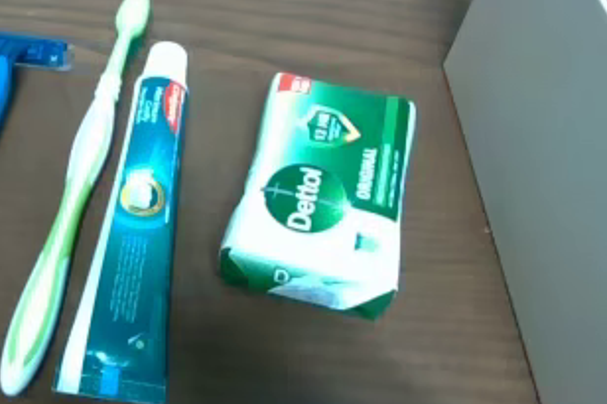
In photo terms, if a rope tied to the toothpaste tube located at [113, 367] is pulled rightwards, does the toothpaste tube move toward the centre or away from the centre? -> toward the centre
If the picture were reflected across its vertical centre line, is the toothpaste tube then to the left or right of the soap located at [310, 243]? -> right
